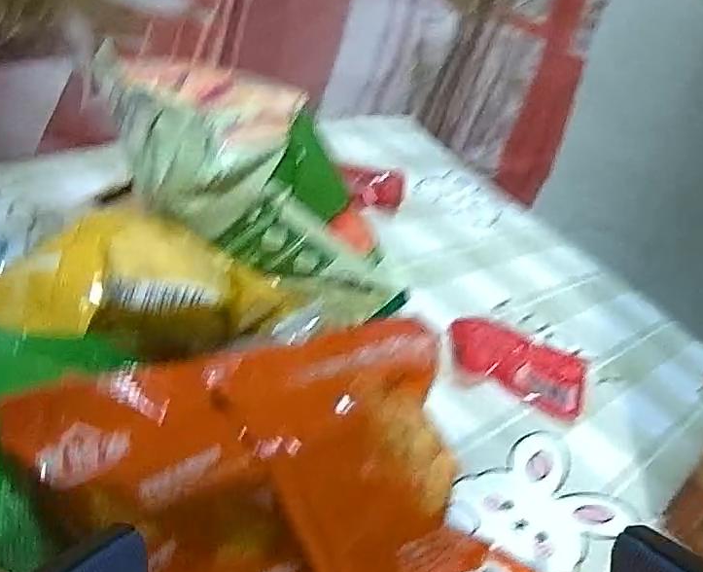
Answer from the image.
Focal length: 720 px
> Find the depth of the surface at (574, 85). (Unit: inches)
34.5 in
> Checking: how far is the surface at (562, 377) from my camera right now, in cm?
40.3 cm
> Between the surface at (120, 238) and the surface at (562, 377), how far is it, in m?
0.255 m
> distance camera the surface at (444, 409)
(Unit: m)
0.364 m
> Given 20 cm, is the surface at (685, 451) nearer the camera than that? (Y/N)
N
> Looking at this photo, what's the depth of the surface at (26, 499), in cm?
18.5 cm
